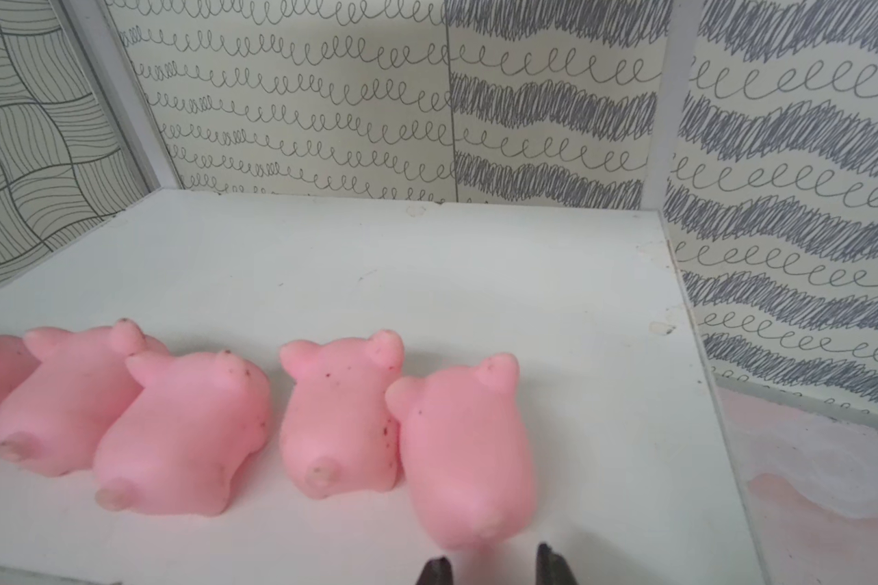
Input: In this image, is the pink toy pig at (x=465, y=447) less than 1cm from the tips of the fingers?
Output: No.
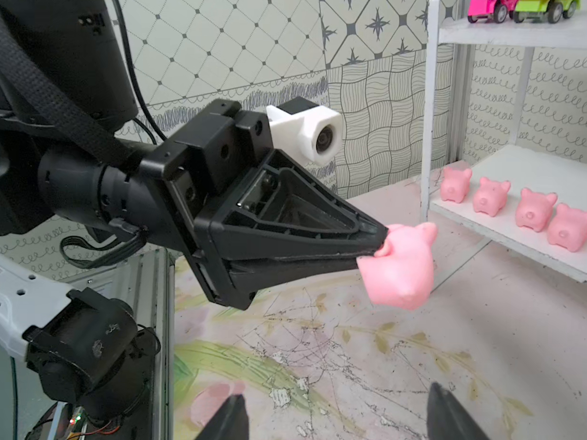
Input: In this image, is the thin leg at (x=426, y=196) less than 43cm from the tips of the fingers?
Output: Yes.
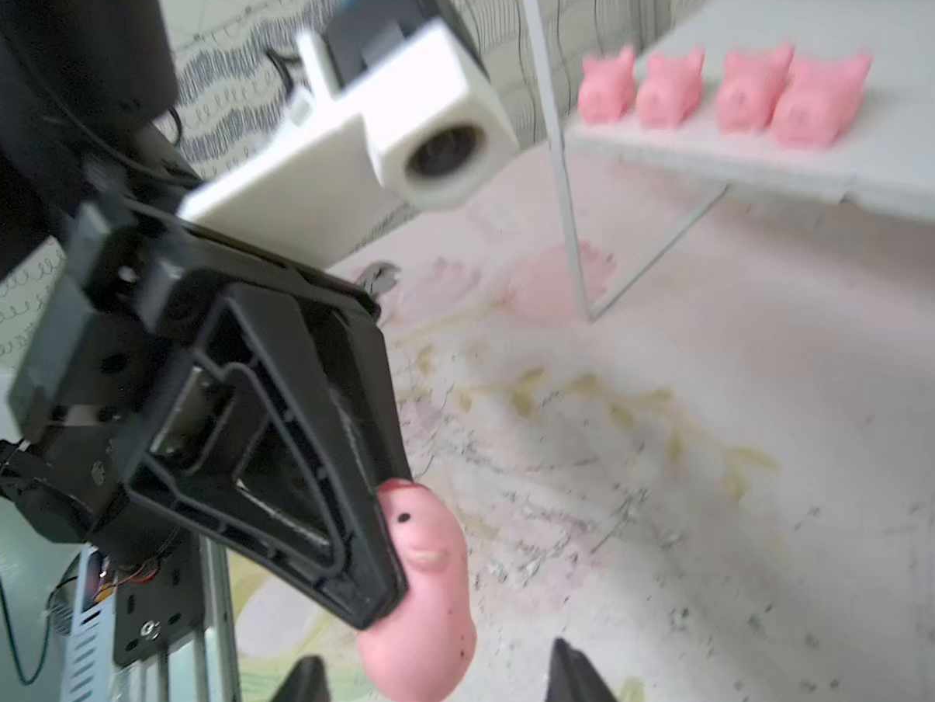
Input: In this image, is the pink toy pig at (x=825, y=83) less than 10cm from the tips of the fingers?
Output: No.
